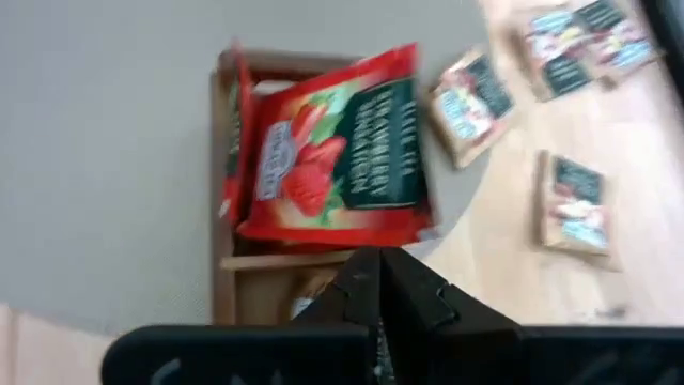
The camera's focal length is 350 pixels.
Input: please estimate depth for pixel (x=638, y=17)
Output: 33.2 cm
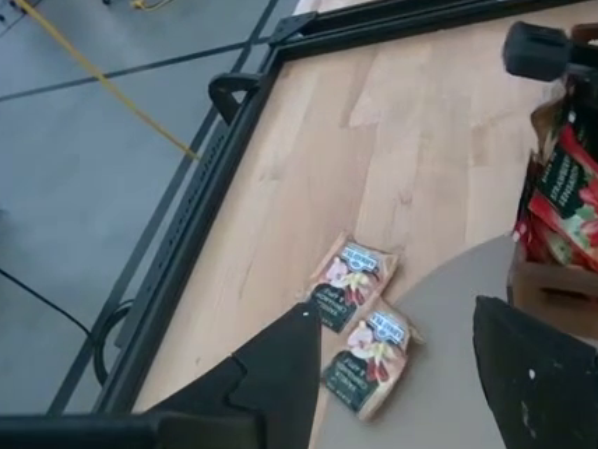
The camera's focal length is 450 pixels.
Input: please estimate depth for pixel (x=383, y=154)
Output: 43.4 cm
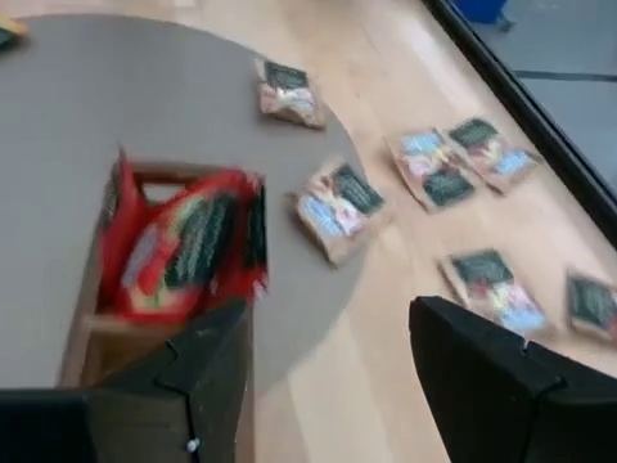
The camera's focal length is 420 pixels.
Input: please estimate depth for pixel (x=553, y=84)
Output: 221.8 cm
